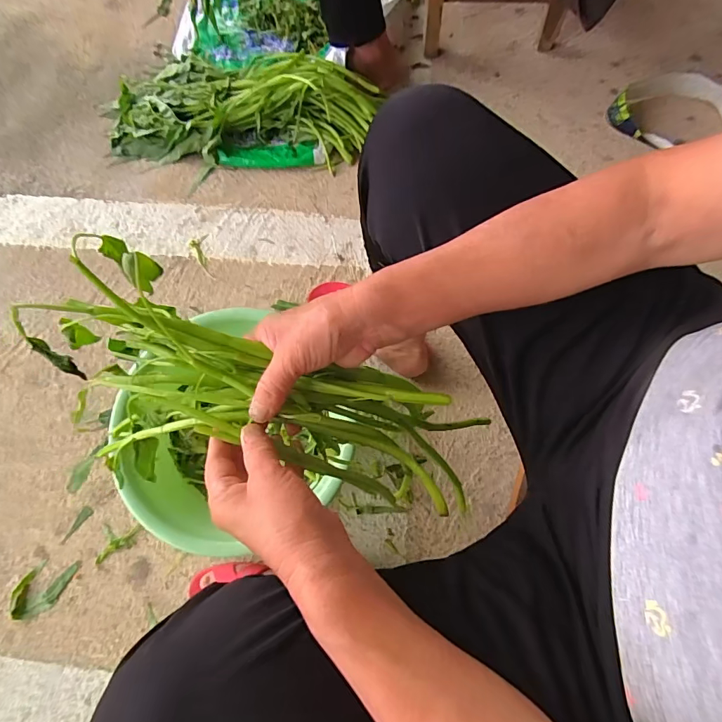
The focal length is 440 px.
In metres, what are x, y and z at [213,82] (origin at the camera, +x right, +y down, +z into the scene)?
(-0.294, -0.554, 0.879)

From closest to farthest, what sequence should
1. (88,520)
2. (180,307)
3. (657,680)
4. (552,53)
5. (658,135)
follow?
(657,680) → (88,520) → (180,307) → (658,135) → (552,53)

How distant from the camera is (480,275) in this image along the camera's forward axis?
31.0 centimetres

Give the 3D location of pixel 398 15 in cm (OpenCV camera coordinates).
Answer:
(8.6, -79.7, 102.4)

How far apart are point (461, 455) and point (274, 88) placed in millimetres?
753

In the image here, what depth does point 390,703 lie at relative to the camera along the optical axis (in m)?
0.233

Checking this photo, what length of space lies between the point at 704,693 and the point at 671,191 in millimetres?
279

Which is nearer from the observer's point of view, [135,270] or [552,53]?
[135,270]

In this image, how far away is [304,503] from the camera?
28.2 centimetres

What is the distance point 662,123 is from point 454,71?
454 millimetres

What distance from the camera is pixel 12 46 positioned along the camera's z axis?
3.108ft

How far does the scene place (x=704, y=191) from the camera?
0.265 metres

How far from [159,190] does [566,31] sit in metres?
0.954

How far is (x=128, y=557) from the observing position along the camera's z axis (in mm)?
681

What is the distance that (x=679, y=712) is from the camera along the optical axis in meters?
0.231

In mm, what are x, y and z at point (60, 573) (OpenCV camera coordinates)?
(-456, 322, 669)

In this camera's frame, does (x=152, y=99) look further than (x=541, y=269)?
Yes

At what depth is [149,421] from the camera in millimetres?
371

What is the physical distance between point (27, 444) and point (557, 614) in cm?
81.2

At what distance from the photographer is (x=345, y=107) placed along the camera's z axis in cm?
85.9

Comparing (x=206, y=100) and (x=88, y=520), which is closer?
(x=88, y=520)

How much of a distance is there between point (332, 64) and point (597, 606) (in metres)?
0.959

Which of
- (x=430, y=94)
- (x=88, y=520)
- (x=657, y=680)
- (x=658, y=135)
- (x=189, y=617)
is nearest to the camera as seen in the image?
(x=657, y=680)
